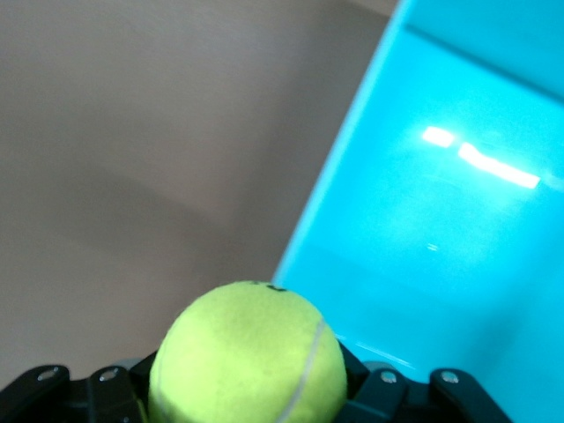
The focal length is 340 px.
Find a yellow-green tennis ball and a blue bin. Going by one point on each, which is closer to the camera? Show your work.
Yellow-green tennis ball: pixel (251, 354), depth ≈ 10.3 cm
Blue bin: pixel (426, 248), depth ≈ 28.7 cm
Depths: 10.3 < 28.7
Closer: yellow-green tennis ball
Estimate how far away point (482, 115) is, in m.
0.262
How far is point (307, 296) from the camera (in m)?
0.299
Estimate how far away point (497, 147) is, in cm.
26.7
